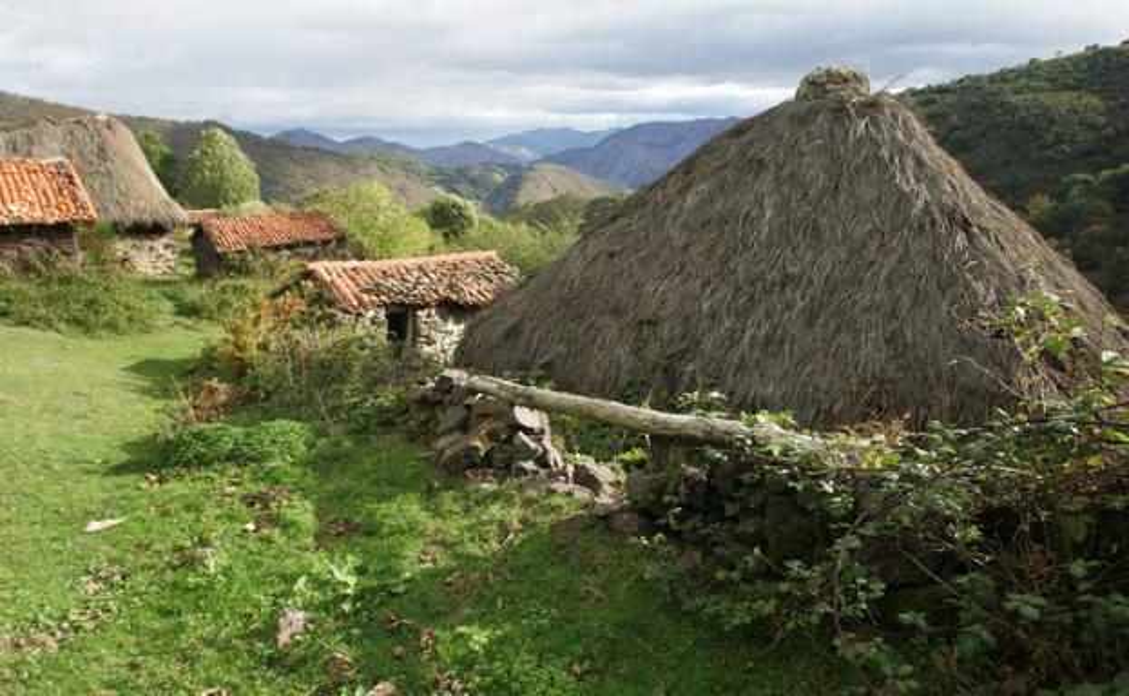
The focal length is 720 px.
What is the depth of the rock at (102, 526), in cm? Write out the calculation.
Opposite edges: (83, 527), (126, 521)
True size ≈ 39.6 cm
Size in the image = √((126 − 83)² + (527 − 521)²) = 43 px
Distance = focal length × true size ÷ size in the image = 720 × 39.6 ÷ 43 = 663.1 cm
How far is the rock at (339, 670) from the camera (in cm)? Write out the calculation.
Opposite edges: (326, 668), (357, 668)
True size ≈ 19.5 cm
Size in the image = 357 − 326 = 31 px
Distance = focal length × true size ÷ size in the image = 720 × 19.5 ÷ 31 = 452.9 cm
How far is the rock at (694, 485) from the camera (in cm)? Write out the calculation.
Opposite edges: (694, 467), (694, 505)
True size ≈ 27.8 cm
Size in the image = 505 − 467 = 38 px
Distance = focal length × true size ÷ size in the image = 720 × 27.8 ÷ 38 = 526.7 cm
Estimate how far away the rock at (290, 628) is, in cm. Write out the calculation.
Opposite edges: (288, 607), (288, 646)
True size ≈ 26.1 cm
Size in the image = 646 − 607 = 39 px
Distance = focal length × true size ÷ size in the image = 720 × 26.1 ÷ 39 = 481.8 cm
